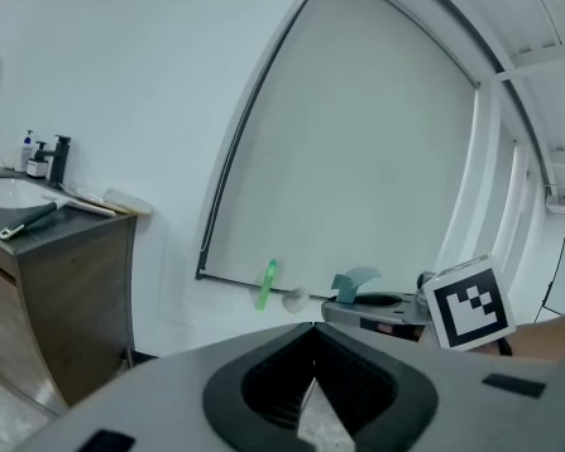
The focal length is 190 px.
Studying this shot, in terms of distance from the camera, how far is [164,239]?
0.689 meters

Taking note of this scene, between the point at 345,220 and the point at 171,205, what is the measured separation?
835mm

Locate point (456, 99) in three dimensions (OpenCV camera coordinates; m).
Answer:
(1.370, -1.066, 0.992)

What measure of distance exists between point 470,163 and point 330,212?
1360 mm

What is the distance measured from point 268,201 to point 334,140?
18.41 inches

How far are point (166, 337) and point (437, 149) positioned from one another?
197.9 cm

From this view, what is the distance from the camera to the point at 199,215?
69.5 cm

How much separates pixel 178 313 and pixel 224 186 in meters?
0.605

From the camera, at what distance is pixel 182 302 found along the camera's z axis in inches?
29.50

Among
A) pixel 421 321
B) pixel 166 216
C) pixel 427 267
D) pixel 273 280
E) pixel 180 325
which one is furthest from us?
pixel 427 267

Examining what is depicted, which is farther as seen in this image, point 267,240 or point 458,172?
point 458,172

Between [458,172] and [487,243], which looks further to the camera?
[487,243]

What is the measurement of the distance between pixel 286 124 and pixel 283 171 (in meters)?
0.234

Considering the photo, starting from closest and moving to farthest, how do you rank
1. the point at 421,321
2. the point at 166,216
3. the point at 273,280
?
the point at 421,321
the point at 166,216
the point at 273,280

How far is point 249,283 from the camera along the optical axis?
1.007 m

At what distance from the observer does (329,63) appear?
0.841m

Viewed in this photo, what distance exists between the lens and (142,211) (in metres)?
0.585

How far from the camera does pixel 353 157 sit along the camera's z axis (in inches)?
37.67

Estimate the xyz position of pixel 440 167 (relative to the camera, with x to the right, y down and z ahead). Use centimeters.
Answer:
(112.4, -43.9, 106.5)

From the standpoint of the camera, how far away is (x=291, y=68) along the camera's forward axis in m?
0.827

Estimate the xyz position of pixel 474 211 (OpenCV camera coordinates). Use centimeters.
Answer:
(143.7, -11.8, 101.3)

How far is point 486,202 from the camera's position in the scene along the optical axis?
1.024 meters

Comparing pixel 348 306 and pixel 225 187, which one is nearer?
pixel 348 306
